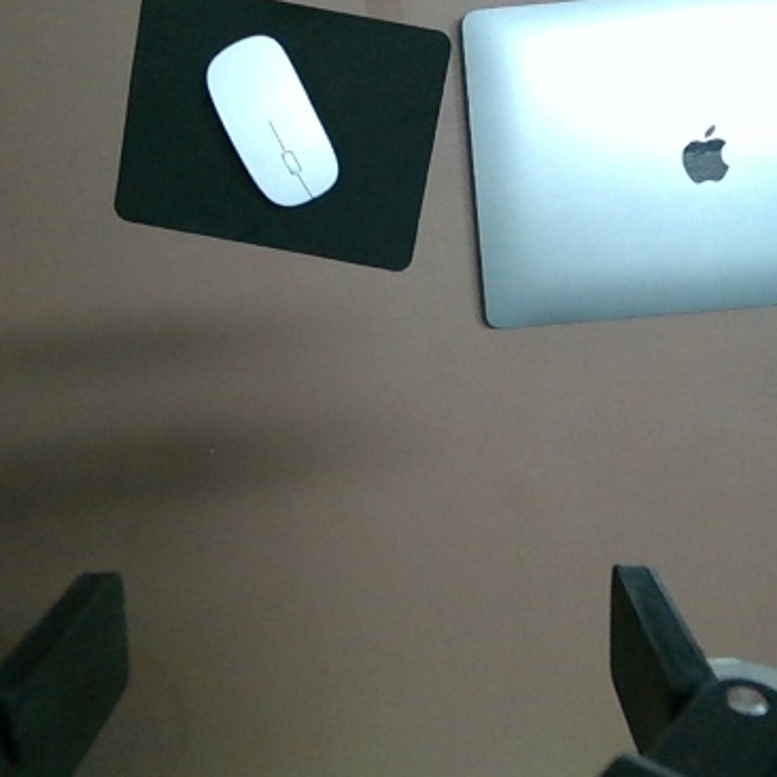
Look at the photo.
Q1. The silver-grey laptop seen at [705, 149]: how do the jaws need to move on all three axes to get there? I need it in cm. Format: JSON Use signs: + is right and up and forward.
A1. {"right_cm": 19, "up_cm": 11, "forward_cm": 39}

